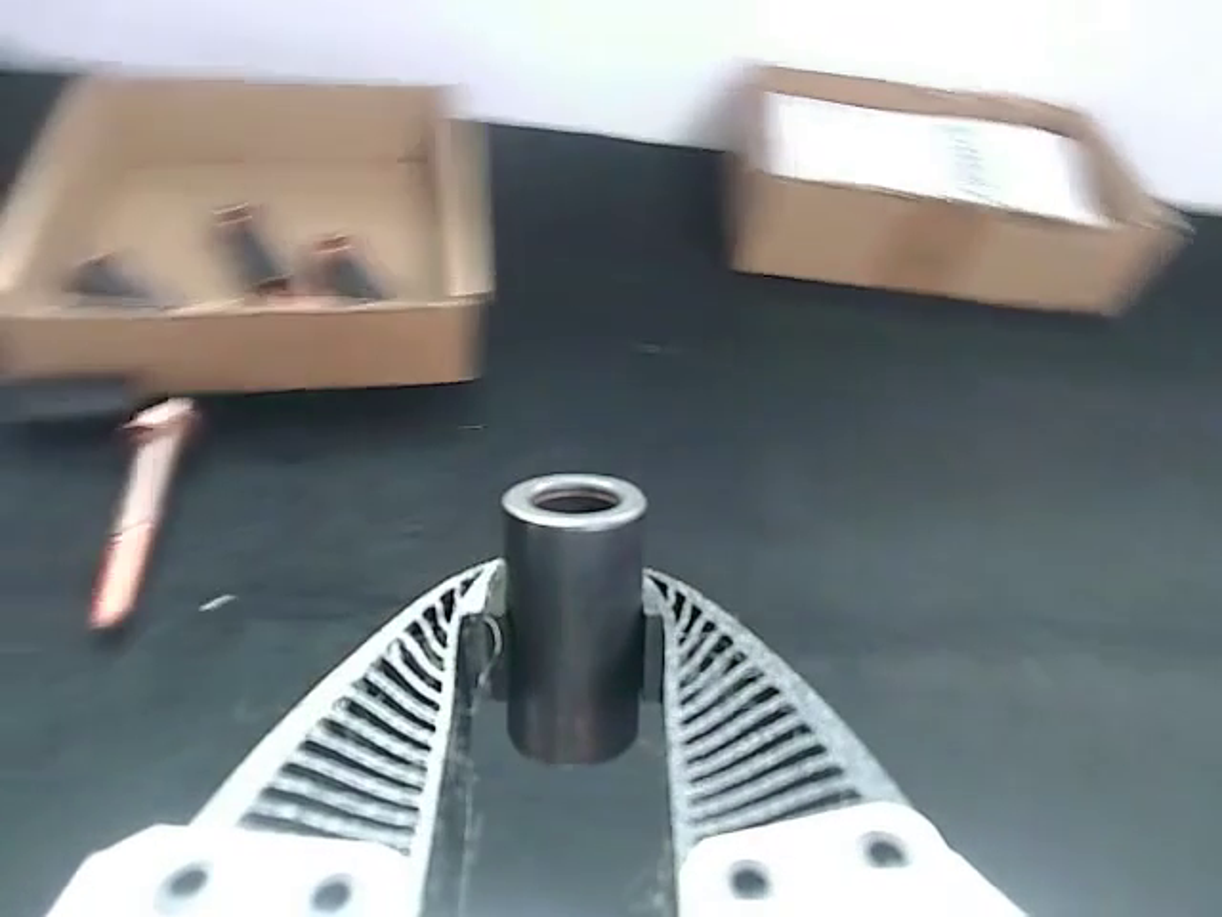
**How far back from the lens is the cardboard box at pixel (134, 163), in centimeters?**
39.4 centimeters

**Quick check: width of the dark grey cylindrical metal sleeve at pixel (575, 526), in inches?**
0.8 inches

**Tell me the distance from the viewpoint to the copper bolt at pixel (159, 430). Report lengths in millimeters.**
307 millimeters

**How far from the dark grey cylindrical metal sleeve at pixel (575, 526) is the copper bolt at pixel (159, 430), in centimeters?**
24.4 centimeters

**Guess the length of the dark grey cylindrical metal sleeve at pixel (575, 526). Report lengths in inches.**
1.7 inches

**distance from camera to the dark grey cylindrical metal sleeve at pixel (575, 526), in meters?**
0.117 meters

